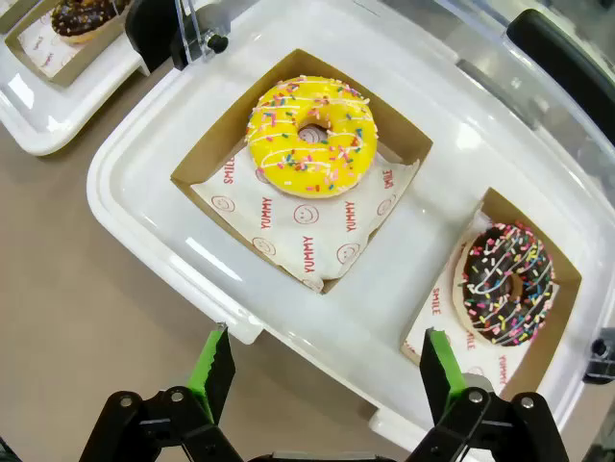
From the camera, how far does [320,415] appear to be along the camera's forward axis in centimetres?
23.8

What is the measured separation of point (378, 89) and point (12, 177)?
346 mm

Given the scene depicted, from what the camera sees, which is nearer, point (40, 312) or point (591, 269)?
point (40, 312)

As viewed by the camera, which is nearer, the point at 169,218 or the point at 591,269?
the point at 169,218

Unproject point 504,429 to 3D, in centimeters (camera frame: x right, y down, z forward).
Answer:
(6.1, 6.0, 8.5)

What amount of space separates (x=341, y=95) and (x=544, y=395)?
0.990ft

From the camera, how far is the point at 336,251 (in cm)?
24.9

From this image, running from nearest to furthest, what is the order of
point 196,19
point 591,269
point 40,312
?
point 196,19 < point 40,312 < point 591,269

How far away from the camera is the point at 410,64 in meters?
0.279

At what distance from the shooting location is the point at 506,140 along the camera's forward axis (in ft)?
0.905

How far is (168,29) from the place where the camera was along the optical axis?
0.240 meters

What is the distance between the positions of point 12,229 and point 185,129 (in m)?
0.188

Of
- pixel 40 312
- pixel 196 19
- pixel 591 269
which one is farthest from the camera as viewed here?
pixel 591 269

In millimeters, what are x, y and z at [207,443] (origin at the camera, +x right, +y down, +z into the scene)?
(-26, 52, 76)

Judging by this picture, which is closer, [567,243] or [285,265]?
[285,265]

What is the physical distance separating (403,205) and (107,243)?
23.3 cm

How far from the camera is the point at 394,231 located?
0.845ft

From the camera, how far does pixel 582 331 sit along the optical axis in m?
0.245

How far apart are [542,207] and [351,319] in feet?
0.699

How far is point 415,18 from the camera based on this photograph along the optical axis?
10.54 inches

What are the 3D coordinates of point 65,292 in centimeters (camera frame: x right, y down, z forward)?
(-19.6, 4.3, 23.0)

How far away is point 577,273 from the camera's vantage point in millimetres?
238

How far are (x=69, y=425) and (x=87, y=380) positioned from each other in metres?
0.052
